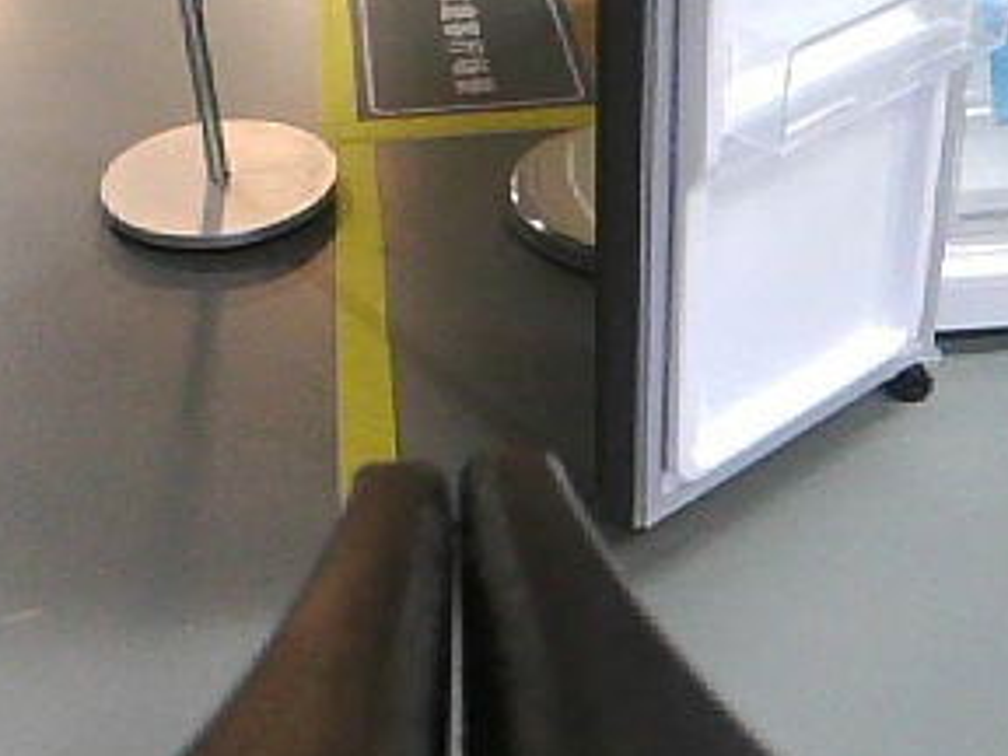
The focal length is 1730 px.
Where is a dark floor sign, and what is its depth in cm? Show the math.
Pixel: (463, 40)
Edges: (360, 49), (573, 36)
Apparent span = sqrt((573 - 360)**2 + (49 - 36)**2) = 213 px
Actual span ~ 28.8 cm
Distance from the camera = focal length * actual span / apparent span = 1730 * 28.8 / 213 = 233.9 cm
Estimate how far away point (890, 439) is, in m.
1.547
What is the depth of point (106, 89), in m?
2.264
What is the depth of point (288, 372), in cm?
167.7
